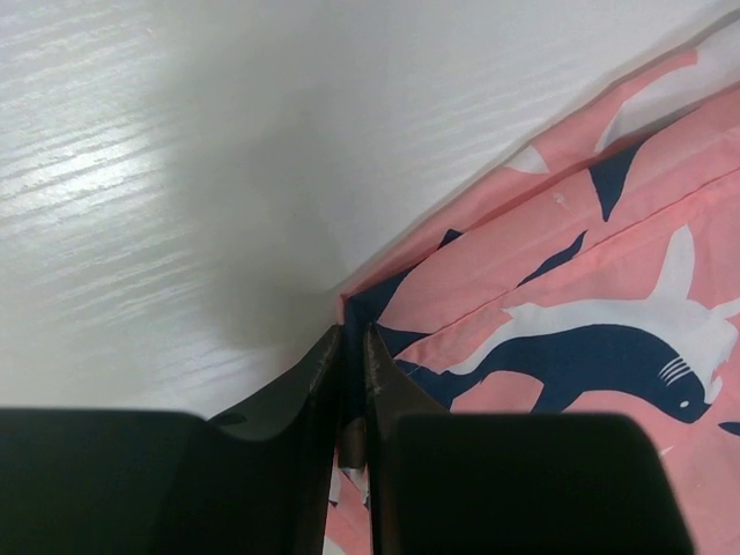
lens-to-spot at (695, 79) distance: 13.9 cm.
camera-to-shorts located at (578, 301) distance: 15.4 cm.
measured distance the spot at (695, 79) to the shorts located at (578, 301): 7.7 cm.
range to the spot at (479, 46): 12.6 cm.
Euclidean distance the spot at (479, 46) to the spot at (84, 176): 11.2 cm.
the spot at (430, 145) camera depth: 13.4 cm.
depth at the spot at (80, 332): 13.0 cm.
